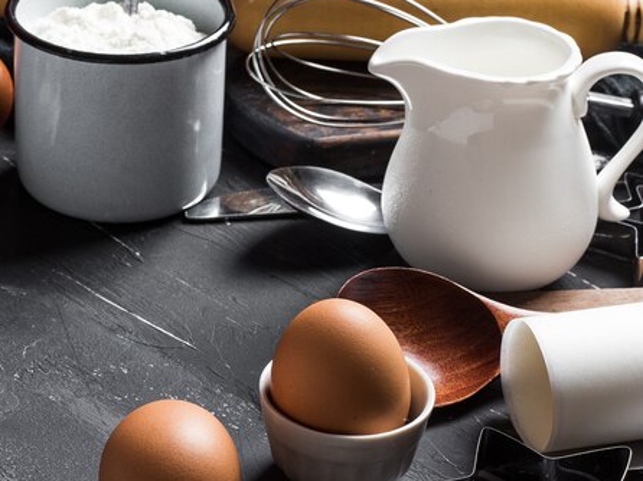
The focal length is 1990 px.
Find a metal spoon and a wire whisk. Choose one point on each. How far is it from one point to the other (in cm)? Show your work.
Metal spoon: at (330, 196), depth ≈ 87.9 cm
Wire whisk: at (290, 41), depth ≈ 95.7 cm
Gap in the image plane ≈ 7.9 cm
Depth gap = 95.7 - 87.9 = 7.8 cm
Total distance = √(gap in the image plane² + depth gap²) = √(7.9² + 7.8²) = 11.1 cm
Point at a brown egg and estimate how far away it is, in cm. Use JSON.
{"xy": [169, 477], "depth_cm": 68.8}
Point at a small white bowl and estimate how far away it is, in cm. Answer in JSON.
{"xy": [346, 451], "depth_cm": 71.0}
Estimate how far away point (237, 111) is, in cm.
93.9
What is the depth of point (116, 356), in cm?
79.6
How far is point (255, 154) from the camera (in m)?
0.934
